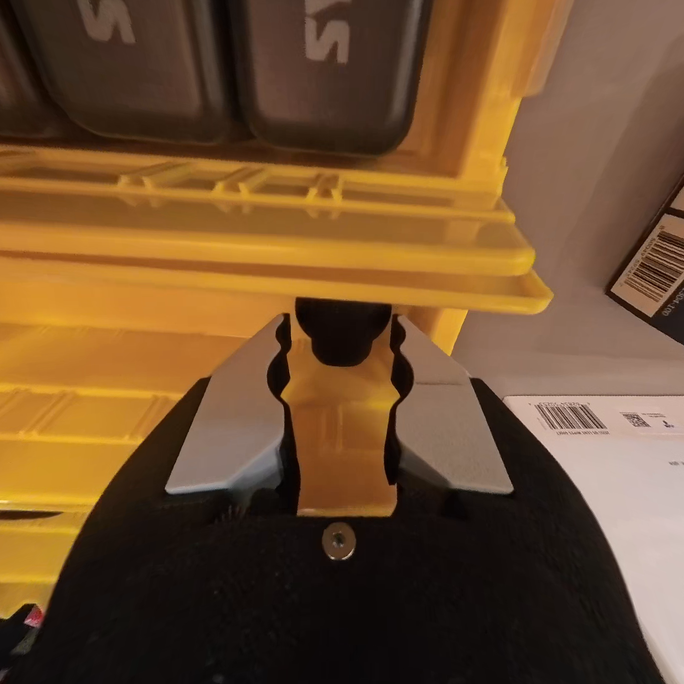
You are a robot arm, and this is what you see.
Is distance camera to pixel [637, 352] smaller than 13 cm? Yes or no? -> No.
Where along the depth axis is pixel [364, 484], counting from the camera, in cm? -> It's roughly 12.5 cm from the lens.
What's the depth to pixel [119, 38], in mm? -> That's 65 mm.
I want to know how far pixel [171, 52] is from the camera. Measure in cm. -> Depth: 6.6 cm.
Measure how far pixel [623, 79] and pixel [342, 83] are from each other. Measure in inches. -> About 5.1 in apart.
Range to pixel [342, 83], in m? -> Somewhere near 0.070 m.
